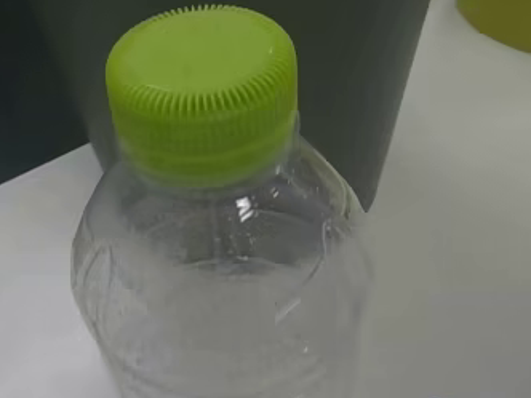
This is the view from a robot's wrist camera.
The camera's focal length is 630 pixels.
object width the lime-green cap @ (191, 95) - 3.0 centimetres
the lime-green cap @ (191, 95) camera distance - 9.4 centimetres
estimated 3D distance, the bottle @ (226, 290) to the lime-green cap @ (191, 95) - 3.8 centimetres
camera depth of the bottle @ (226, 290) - 11.5 centimetres
